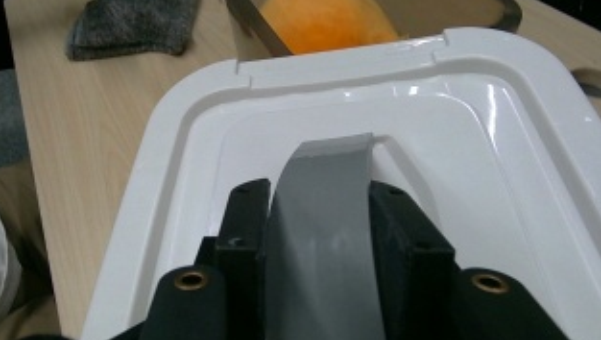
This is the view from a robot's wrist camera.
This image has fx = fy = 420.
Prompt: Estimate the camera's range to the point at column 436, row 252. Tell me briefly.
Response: Roughly 7.0cm.

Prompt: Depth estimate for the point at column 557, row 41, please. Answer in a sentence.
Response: The point at column 557, row 41 sits about 48.1cm away.

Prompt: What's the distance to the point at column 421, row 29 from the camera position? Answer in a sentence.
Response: The point at column 421, row 29 sits about 35.5cm away.

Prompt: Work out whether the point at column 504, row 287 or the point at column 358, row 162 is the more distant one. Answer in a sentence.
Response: My answer is the point at column 358, row 162.

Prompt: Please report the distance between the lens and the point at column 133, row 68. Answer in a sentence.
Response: It's roughly 46.0cm from the lens.

